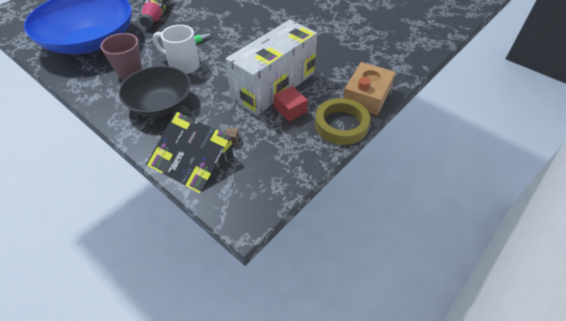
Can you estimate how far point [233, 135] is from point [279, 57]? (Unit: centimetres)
17.3cm.
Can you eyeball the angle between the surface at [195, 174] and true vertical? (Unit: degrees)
63°.
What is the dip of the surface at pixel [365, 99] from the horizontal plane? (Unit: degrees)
90°.
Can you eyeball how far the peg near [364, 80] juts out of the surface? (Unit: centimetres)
1.7cm.
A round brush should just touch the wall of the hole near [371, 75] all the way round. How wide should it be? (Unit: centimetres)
3.8cm.
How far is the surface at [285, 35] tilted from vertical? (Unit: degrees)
90°.
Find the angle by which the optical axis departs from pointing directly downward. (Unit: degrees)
40°.
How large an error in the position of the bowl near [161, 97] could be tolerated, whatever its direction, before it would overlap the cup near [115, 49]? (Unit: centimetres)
2.8cm.
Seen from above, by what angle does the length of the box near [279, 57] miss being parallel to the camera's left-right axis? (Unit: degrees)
48°.
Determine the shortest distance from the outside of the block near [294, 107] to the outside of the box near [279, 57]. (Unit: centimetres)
0.8cm.
